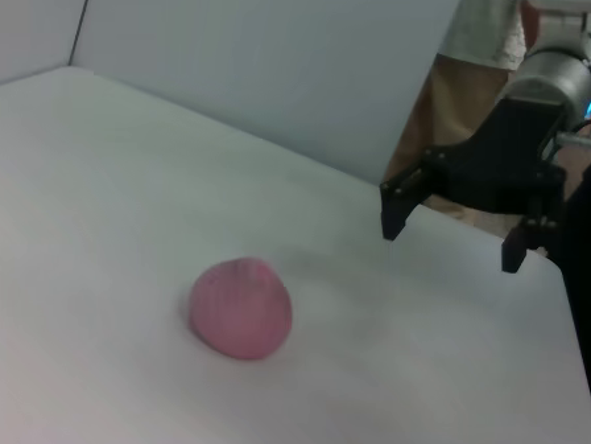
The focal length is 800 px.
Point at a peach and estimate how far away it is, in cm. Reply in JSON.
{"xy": [242, 308], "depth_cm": 47.3}
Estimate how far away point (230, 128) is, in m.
0.883
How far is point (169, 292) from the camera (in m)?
0.528
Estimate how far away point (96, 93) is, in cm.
84.9
